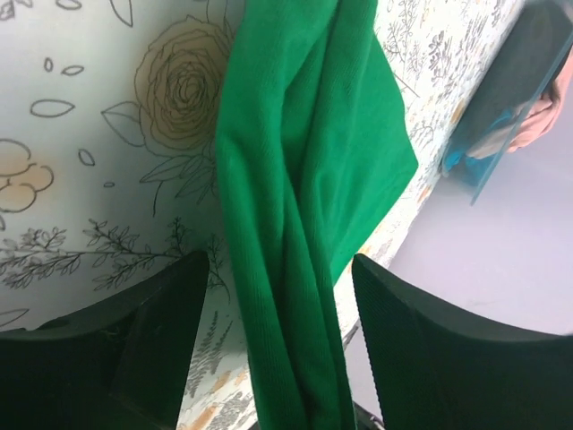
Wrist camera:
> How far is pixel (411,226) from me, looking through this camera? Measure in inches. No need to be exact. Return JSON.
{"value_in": 30}
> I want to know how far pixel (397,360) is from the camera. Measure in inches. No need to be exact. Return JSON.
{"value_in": 4}
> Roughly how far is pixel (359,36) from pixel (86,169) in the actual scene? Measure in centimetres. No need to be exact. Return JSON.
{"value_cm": 10}
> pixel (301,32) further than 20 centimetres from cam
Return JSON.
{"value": false}
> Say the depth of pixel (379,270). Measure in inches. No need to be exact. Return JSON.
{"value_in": 5}
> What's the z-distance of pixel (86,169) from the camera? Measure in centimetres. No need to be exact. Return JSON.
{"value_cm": 9}
